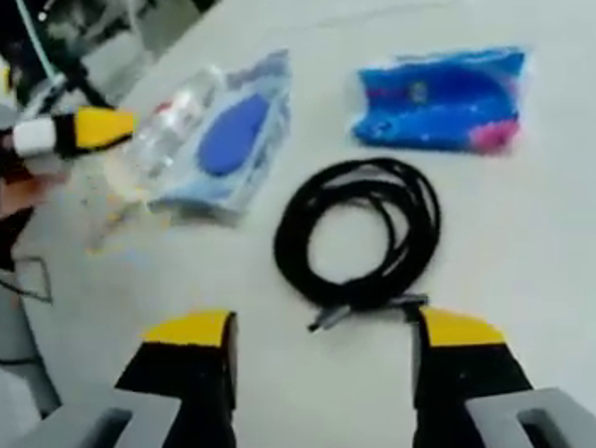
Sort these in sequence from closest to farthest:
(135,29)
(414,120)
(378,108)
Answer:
(414,120)
(378,108)
(135,29)

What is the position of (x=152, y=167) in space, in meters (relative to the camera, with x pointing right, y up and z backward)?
(-0.173, 0.061, -0.400)

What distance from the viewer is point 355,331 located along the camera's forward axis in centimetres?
19.7

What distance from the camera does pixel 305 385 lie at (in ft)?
0.632

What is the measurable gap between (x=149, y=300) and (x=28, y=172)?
0.151 m

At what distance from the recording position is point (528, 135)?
199 mm

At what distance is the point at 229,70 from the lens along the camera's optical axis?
1.630ft

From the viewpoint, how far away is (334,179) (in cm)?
26.7

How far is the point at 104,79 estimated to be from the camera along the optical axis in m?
1.778

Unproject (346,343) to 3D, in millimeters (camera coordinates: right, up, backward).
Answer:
(26, -68, -196)

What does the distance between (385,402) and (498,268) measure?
0.091 metres

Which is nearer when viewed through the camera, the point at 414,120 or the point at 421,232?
the point at 421,232

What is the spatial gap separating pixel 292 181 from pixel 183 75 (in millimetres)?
440

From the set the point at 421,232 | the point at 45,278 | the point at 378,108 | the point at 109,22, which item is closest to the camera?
the point at 421,232

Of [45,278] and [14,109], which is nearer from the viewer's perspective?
[14,109]

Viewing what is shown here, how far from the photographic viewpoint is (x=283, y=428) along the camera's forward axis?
18.3 centimetres

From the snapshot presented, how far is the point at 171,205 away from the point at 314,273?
17.0 centimetres

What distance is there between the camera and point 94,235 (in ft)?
1.387

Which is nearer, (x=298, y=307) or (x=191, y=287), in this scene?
(x=298, y=307)

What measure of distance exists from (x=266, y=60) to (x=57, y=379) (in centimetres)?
44.3

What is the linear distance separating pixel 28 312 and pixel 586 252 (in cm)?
62.6

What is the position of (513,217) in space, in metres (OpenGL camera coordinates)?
(0.122, -0.001, -0.181)

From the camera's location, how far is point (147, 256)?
33.6 cm
